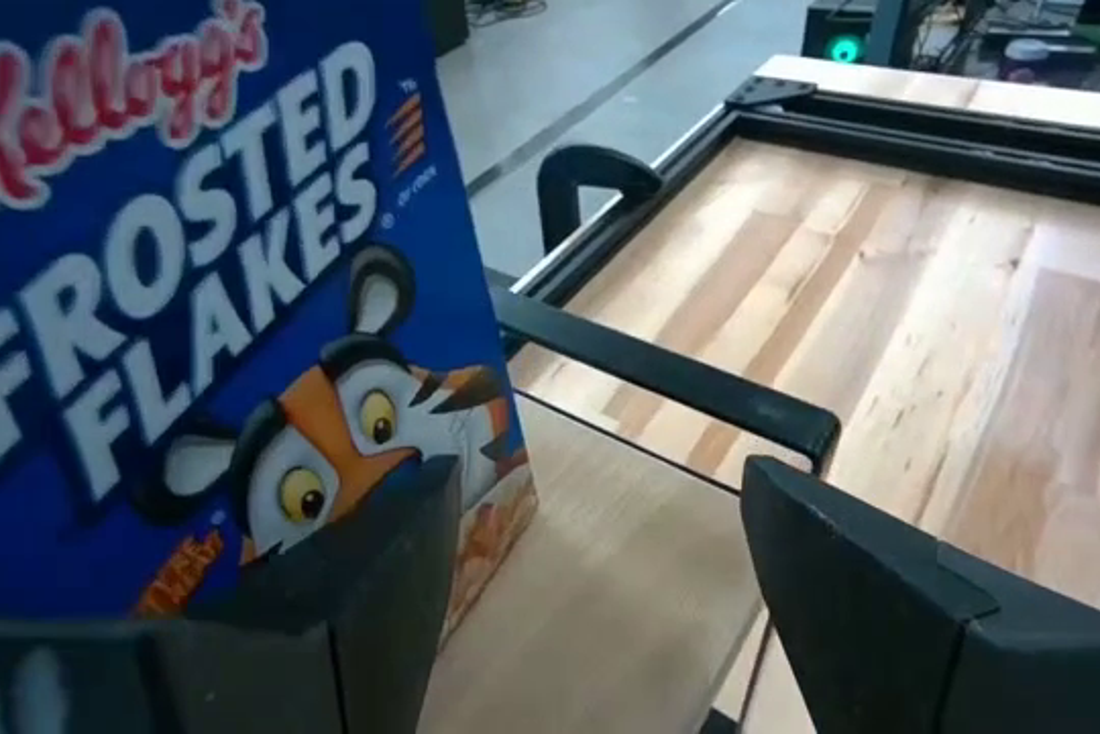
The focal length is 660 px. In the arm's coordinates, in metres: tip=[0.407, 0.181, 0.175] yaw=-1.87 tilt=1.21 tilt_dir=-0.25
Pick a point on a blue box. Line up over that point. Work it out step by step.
Blue box: pixel (200, 306)
Where the gripper would land: (622, 595)
Gap right in the picture ~ -0.038 m
Gap up in the picture ~ -0.017 m (measured parallel to the ground, though from here the point appears above the landing spot)
Picture right, in the arm's axes = (cos(yaw), sin(yaw)) = (cos(-1.87), sin(-1.87)) = (-0.295, -0.956)
Picture up, in the arm's axes = (-sin(yaw), cos(yaw)) = (0.956, -0.295)
Move = gap right * picture right + gap up * picture up = -0.038 * (-0.295, -0.956) + (-0.017) * (0.956, -0.295) = (-0.005, 0.041) m
Target = tip + move = (0.407, 0.181) + (-0.005, 0.041) = (0.402, 0.222) m
Length of the move = sqrt((-0.005)**2 + 0.041**2) = 0.041 m
Lined up already (within 0.02 m)? 0.041 >= 0.02, so no
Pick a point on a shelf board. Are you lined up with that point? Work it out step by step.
Shelf board: pixel (606, 508)
Where the gripper would land: (622, 595)
Gap right in the picture ~ -0.002 m
Gap up in the picture ~ 0.020 m
Picture right, in the arm's axes = (cos(yaw), sin(yaw)) = (cos(-1.87), sin(-1.87)) = (-0.295, -0.956)
Picture up, in the arm's axes = (-sin(yaw), cos(yaw)) = (0.956, -0.295)
Move = gap right * picture right + gap up * picture up = -0.002 * (-0.295, -0.956) + 0.020 * (0.956, -0.295) = (0.020, -0.004) m
Target = tip + move = (0.407, 0.181) + (0.020, -0.004) = (0.427, 0.177) m
Length of the move = sqrt(0.020**2 + (-0.004)**2) = 0.02040 m
Lined up (within 0.02 m)? 0.02040 >= 0.02, so no
